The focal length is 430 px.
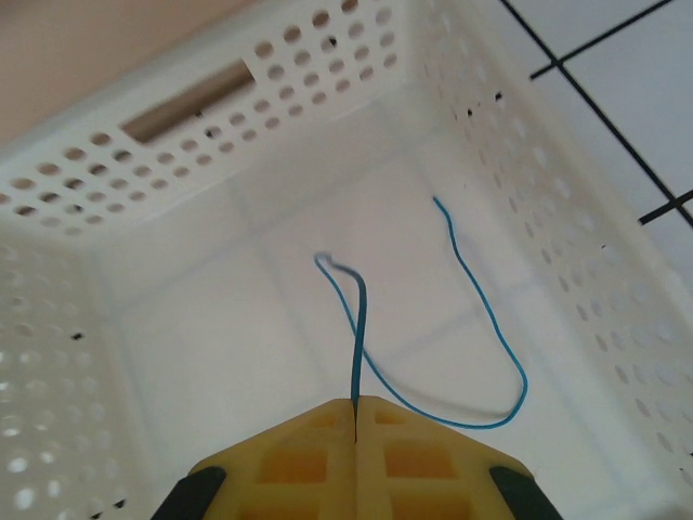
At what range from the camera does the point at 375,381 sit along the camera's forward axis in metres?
0.217

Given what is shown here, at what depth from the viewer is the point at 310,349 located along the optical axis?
22.7 centimetres

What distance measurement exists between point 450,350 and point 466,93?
0.124 meters

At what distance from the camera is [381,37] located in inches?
8.68

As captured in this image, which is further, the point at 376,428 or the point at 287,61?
the point at 287,61

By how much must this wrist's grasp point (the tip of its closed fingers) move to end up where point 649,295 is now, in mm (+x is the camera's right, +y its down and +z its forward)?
(100, -24, 49)

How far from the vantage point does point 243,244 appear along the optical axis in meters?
0.248

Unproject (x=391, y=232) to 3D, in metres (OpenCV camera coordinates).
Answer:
(0.025, -0.018, 0.234)

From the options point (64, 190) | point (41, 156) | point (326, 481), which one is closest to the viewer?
point (326, 481)

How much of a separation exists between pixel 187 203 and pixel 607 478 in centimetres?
26.0

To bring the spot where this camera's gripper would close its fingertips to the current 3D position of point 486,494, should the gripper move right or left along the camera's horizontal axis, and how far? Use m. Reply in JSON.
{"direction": "right", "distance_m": 0.017}

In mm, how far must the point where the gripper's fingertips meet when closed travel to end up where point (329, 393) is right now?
132

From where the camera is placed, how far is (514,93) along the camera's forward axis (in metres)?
0.164

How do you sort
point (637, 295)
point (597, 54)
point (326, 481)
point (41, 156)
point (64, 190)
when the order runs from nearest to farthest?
point (326, 481) < point (637, 295) < point (41, 156) < point (64, 190) < point (597, 54)

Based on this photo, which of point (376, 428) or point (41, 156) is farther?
point (41, 156)

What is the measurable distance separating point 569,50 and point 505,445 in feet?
0.718

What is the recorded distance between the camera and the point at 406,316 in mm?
222

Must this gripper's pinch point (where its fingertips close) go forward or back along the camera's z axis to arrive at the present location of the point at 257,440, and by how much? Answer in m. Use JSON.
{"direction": "back", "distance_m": 0.021}

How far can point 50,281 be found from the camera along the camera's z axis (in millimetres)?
231

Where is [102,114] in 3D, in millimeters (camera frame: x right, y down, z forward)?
(-111, -68, 192)

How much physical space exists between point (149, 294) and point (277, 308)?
80 mm

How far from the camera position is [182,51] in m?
0.190

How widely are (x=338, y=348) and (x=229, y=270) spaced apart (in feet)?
0.256

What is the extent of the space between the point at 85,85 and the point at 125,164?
6.0 centimetres

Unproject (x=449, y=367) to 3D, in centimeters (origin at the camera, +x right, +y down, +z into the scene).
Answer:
(5.2, 5.1, 21.2)

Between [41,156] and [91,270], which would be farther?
[91,270]

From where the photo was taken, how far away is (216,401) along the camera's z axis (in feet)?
0.754
